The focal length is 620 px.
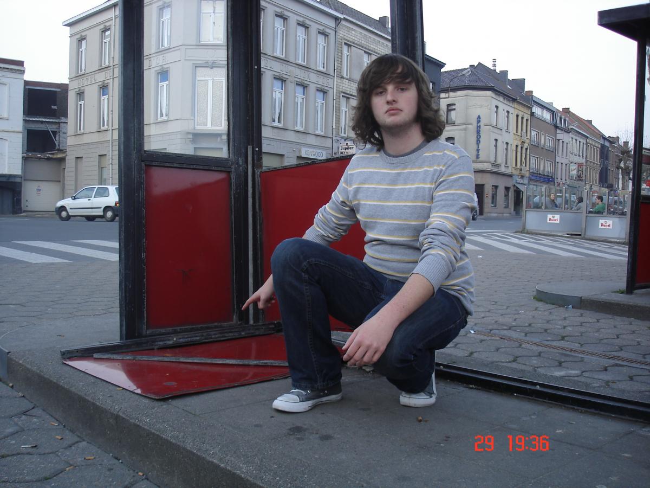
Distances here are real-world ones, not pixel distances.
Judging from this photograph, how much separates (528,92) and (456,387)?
69956 mm

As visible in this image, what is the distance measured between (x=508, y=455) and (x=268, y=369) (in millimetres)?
1421

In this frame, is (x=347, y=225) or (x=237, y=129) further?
(x=237, y=129)

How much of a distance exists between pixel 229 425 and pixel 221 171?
1.95m

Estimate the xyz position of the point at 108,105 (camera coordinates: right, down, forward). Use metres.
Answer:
(-1.41, -0.90, 4.03)

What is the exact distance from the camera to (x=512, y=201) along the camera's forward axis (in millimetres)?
58094

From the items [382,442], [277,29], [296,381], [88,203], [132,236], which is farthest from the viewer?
[88,203]

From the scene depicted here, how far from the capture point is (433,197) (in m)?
2.40

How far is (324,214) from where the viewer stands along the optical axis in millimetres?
2771

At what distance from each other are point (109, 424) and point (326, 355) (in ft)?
2.98

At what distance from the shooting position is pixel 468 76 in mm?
51562

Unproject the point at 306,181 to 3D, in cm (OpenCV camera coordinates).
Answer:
(-11, -37, 370)

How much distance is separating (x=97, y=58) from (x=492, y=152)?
51.6 metres

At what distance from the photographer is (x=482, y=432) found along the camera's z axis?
2246 mm

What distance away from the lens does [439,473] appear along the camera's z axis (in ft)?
6.02

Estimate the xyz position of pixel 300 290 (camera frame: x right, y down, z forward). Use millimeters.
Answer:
(-95, 179, 2387)

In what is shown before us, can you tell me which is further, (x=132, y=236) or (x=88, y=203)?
(x=88, y=203)

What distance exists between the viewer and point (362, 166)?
2.67m

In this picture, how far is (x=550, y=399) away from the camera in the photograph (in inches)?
106

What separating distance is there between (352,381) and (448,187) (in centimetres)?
111

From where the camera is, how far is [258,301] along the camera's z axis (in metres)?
2.64

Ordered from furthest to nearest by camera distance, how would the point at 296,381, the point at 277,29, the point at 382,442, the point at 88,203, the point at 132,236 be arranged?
1. the point at 88,203
2. the point at 277,29
3. the point at 132,236
4. the point at 296,381
5. the point at 382,442

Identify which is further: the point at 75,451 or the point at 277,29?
the point at 277,29
